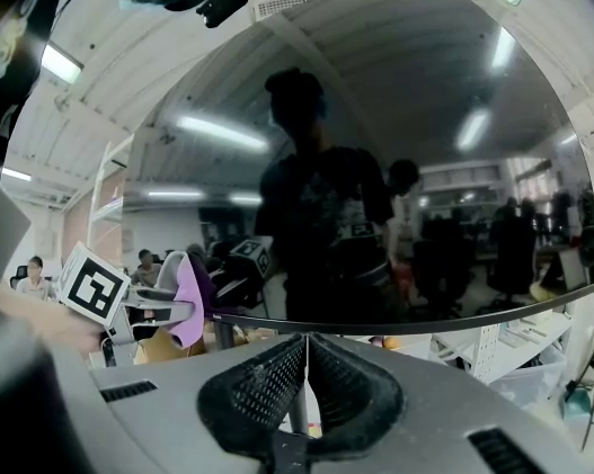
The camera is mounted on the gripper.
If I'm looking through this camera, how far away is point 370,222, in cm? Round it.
17 centimeters

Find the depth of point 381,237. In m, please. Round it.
0.17 meters

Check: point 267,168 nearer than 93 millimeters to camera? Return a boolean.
false

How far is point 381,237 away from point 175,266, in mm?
332 millimeters

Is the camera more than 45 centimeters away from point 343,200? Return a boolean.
false

